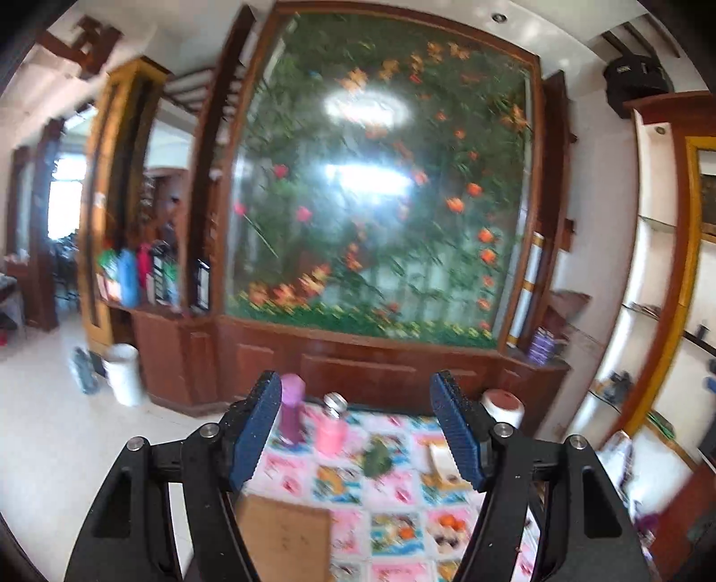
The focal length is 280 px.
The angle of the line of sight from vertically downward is 77°.
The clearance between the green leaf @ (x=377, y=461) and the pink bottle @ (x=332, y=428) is 7.2 cm.
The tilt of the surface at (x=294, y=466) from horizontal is 0°.
